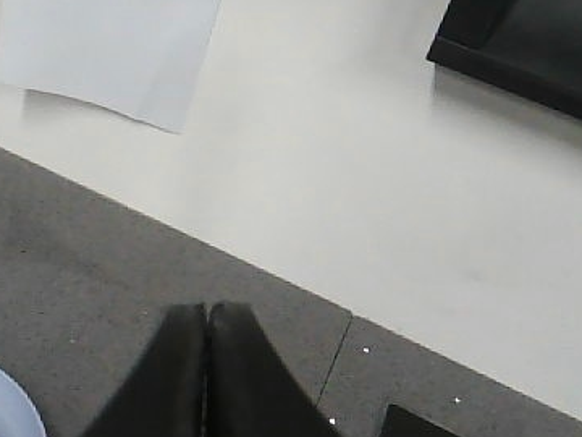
**Question:** Say the depth of the spot at pixel [471, 220].
1: 374 mm
2: 766 mm
**Answer:** 2

**Question:** Camera-to-spot at pixel [286, 217] range?
1: 823 mm
2: 431 mm
**Answer:** 1

**Question:** I need to know: is the spot at pixel [466, 235] over 400 mm from the camera?
1: No
2: Yes
**Answer:** 2

**Question:** The spot at pixel [275, 235] is how far from the camera?
1: 836 mm
2: 1193 mm
**Answer:** 1

